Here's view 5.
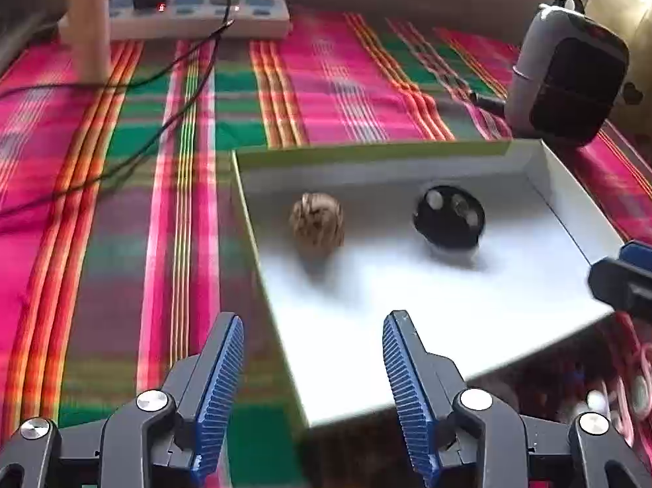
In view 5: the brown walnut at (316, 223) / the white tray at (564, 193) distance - 20.4 centimeters
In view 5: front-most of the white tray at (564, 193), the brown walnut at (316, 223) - the brown walnut
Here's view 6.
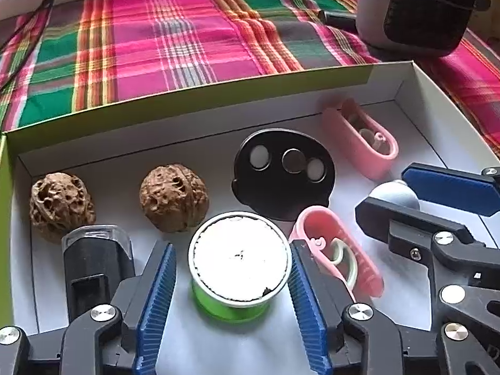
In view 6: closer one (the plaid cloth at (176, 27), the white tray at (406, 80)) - the white tray
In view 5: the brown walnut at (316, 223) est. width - 2.7 centimeters
